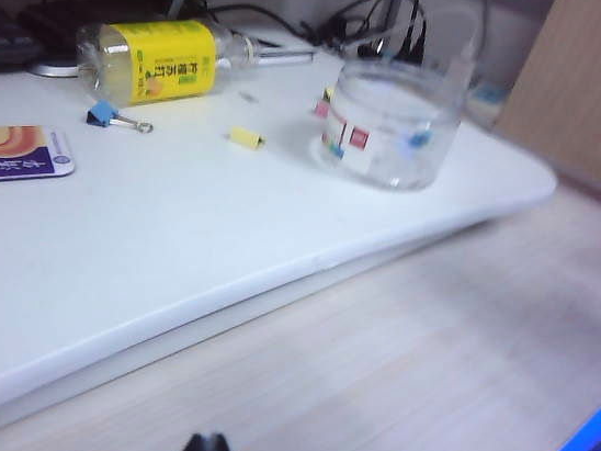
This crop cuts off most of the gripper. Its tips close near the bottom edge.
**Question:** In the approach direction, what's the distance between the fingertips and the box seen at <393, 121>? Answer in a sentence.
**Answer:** That'd be 292 mm.

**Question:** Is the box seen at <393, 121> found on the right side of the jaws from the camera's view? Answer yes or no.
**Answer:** Yes

